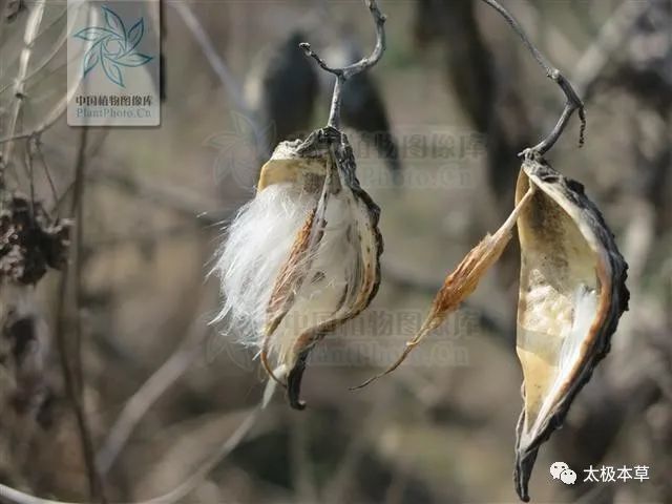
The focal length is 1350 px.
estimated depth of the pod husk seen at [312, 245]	35 centimetres.
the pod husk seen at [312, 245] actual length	7 centimetres.
